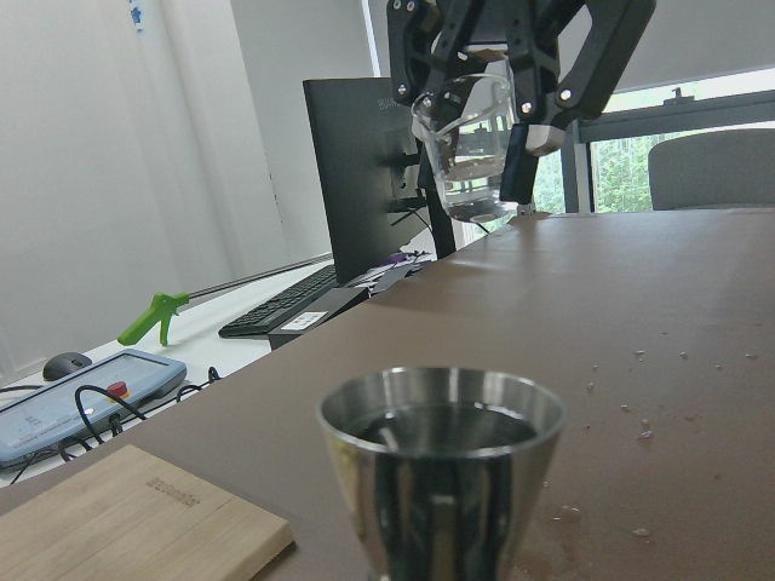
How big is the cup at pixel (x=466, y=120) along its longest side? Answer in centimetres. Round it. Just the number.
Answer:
7
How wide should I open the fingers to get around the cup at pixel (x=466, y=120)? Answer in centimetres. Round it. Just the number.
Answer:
4
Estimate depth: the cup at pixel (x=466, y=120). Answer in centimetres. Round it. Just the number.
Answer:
27
